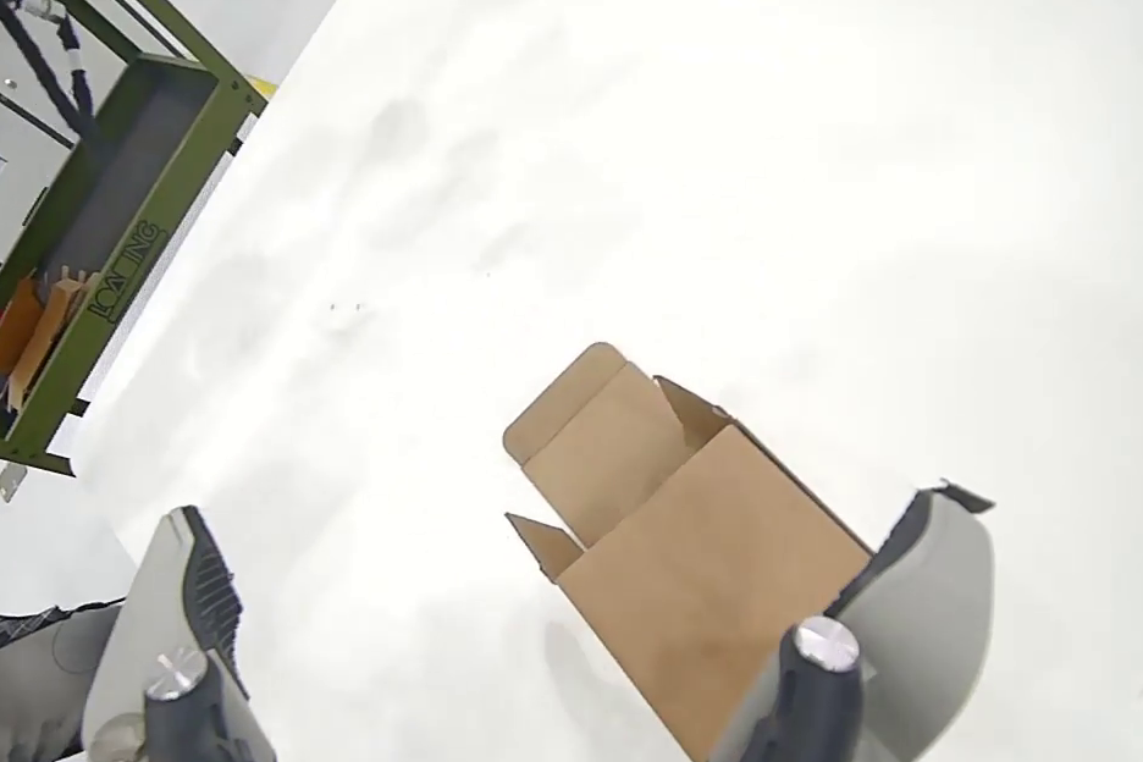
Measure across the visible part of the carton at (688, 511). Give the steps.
Physical size ≈ 8.5 cm
Endpoints: (584, 618), (757, 441)
Size in pixels = √((757 − 584)² + (618 − 441)²) = 248 px
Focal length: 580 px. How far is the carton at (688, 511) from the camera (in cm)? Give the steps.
Distance = focal length × physical size ÷ size in pixels = 580 × 8.5 ÷ 248 = 19.9 cm
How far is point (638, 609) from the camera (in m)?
0.20
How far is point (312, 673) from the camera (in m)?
0.34
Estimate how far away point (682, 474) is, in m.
0.20
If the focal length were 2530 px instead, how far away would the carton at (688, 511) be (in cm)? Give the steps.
Distance = focal length × physical size ÷ size in pixels = 2530 × 8.5 ÷ 248 = 86.7 cm
